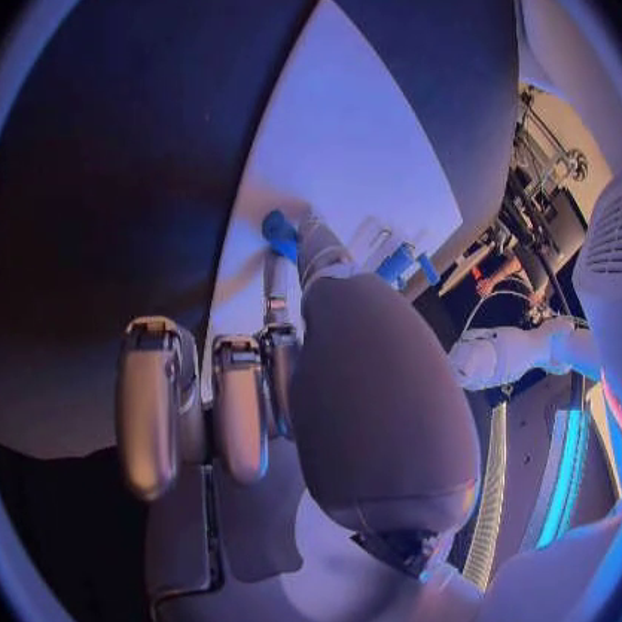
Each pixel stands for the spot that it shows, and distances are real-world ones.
Checking: how far is the spot at pixel (x=249, y=122) from the spot at pixel (x=256, y=255)? Round it. 7 centimeters
Of the spot at pixel (x=145, y=217) and the spot at pixel (x=316, y=162), which sits deeper in the scene? the spot at pixel (x=316, y=162)
From where this photo was taken, how far away is the spot at pixel (x=470, y=194)? Round it. 22 centimeters
what is distance of the spot at pixel (x=380, y=112) to the camera
Round it. 8 centimeters
Estimate how far from the lens the spot at pixel (x=256, y=255) is. Round it. 12 centimeters
